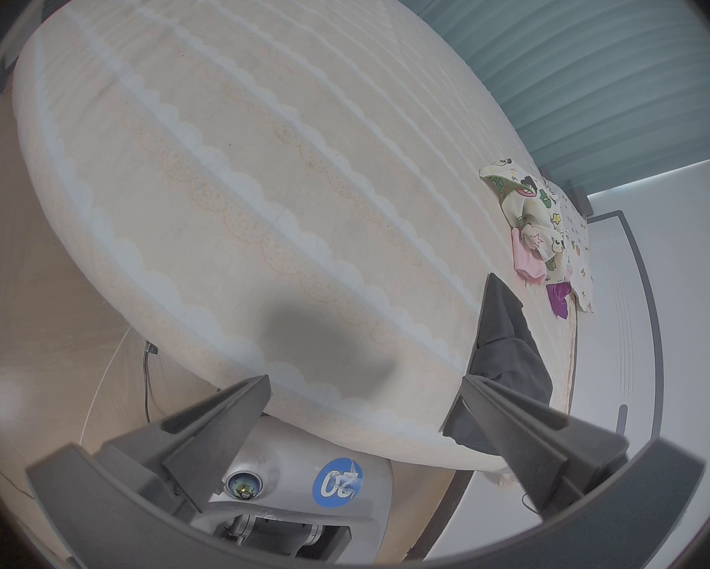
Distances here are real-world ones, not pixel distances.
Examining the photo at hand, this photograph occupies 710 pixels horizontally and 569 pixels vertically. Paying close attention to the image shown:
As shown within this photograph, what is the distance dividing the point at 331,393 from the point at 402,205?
0.545 feet

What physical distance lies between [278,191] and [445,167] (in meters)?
0.231

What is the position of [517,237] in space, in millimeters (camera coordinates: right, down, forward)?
(310, -89, 335)

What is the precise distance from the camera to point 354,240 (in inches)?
6.03

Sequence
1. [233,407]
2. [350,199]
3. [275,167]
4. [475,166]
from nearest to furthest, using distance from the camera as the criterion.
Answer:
[233,407] < [275,167] < [350,199] < [475,166]

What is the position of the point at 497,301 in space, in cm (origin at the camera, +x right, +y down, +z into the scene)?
(17.8, 2.2, 23.2)

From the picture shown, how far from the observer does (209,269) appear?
0.335 feet

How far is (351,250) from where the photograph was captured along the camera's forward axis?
15.0 cm

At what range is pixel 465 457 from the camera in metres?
0.208

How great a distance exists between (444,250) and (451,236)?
0.087 ft

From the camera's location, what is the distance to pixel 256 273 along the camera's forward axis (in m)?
0.115

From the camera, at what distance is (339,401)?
132 millimetres

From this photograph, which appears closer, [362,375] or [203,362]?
[203,362]

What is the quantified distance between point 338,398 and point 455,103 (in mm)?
563

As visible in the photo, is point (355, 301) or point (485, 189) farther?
point (485, 189)

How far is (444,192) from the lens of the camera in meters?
0.232

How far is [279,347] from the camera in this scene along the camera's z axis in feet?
0.383

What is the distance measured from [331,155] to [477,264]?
215 mm

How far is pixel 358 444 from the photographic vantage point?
0.153 meters

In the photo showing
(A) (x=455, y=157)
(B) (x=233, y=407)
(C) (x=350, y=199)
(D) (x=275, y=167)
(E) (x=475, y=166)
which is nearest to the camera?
(B) (x=233, y=407)

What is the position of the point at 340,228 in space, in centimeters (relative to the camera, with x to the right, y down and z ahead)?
(-1.0, -4.0, 14.8)

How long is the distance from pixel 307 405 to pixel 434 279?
0.152 metres

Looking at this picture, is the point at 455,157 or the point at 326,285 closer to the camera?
the point at 326,285
